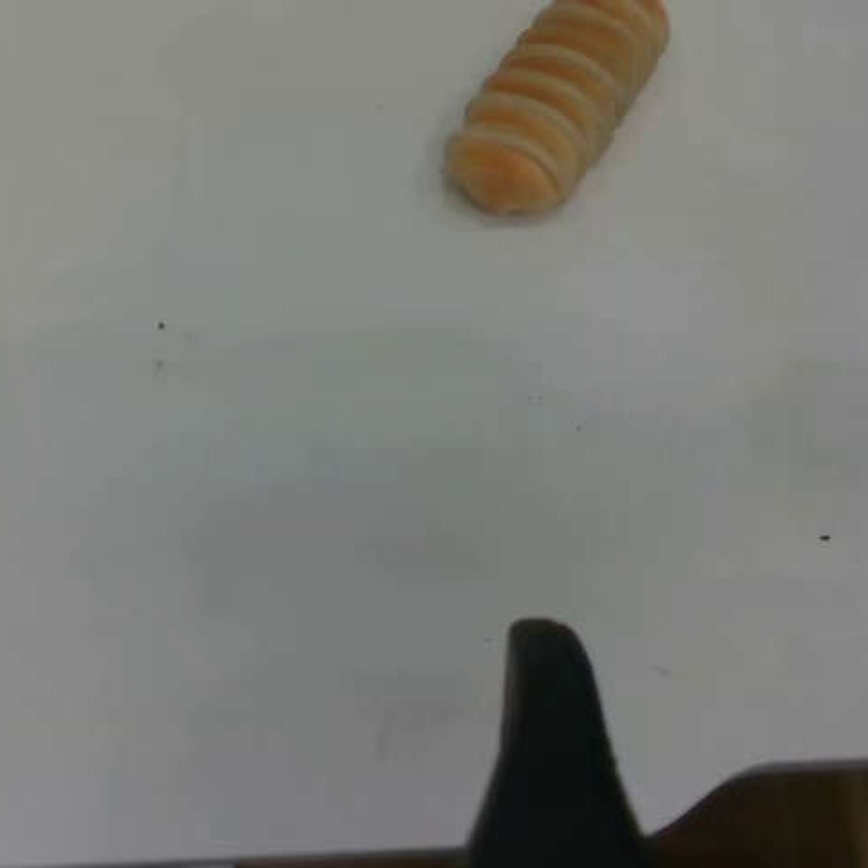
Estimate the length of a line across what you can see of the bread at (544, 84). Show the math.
Physical span: about 6.3 cm
Edge pixels: (506, 56), (611, 135)
Span in the image = sqrt((611 - 506)^2 + (135 - 56)^2) = 131 px
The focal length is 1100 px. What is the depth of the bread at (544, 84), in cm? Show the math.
Depth = focal length * physical span / span in the image = 1100 * 6.3 / 131 = 52.9 cm
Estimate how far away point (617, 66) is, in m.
0.52
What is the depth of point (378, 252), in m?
0.52
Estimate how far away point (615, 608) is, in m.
0.44
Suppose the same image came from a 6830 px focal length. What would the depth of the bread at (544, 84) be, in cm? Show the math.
Depth = focal length * physical span / span in the image = 6830 * 6.3 / 131 = 328.5 cm
